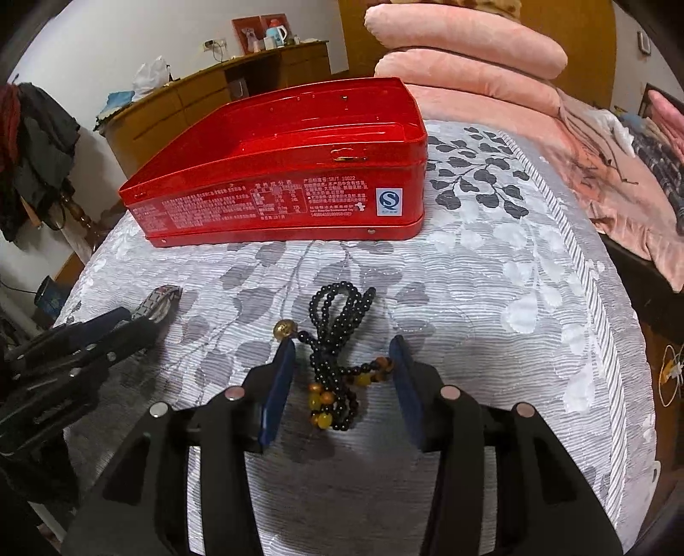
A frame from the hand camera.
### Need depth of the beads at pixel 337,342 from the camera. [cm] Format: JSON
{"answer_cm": 12.1}

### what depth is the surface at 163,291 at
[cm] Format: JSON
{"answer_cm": 15.5}

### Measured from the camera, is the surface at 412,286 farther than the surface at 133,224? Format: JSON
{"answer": false}

